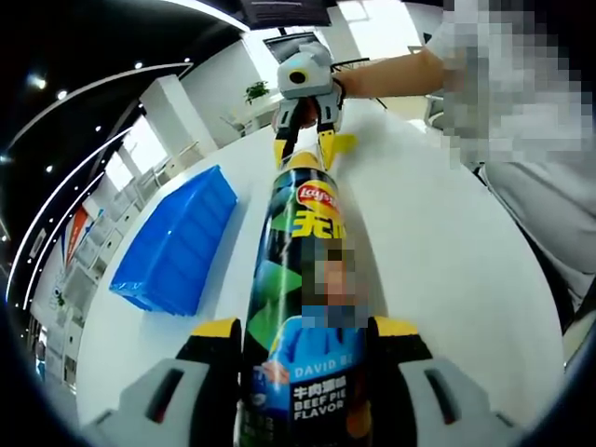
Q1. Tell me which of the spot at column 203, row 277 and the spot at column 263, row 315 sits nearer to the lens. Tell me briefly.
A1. Looks like the spot at column 263, row 315.

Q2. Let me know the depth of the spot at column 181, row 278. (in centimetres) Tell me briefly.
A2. Estimated at 18.0 centimeters.

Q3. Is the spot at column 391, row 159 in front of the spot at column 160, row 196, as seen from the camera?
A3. yes

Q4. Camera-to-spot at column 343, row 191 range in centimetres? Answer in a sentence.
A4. That's 23.8 centimeters.

